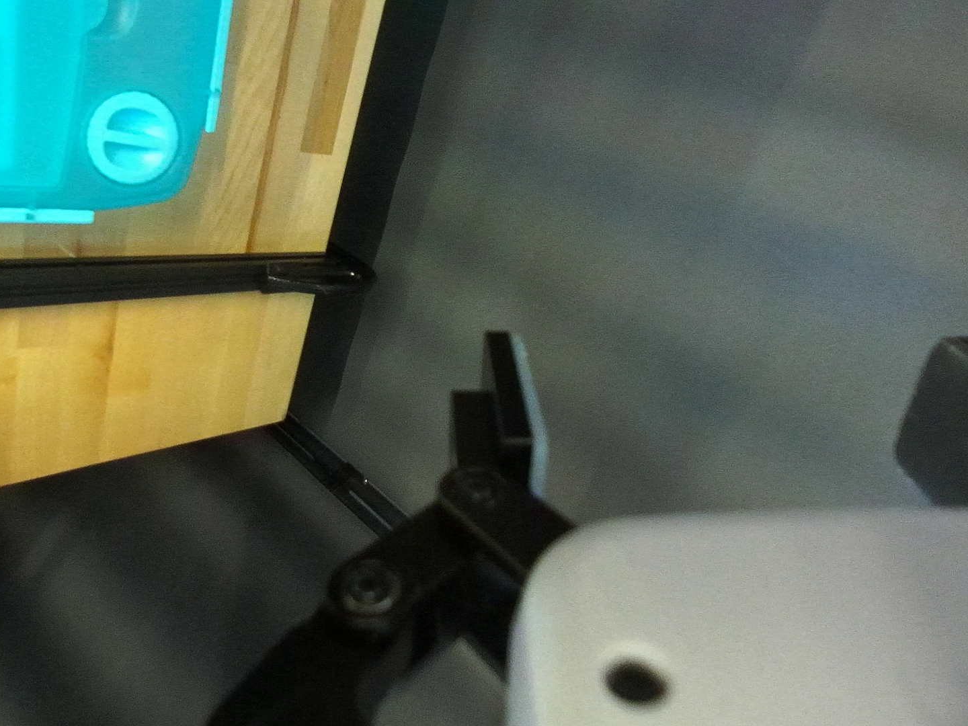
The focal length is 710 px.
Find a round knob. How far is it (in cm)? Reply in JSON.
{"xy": [131, 136], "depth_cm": 31.7}
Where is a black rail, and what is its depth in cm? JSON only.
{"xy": [69, 282], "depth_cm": 39.8}
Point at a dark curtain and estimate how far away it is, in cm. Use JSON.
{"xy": [714, 243], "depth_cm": 50.3}
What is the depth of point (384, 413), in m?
0.718
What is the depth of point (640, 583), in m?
0.082
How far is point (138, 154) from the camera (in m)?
0.323
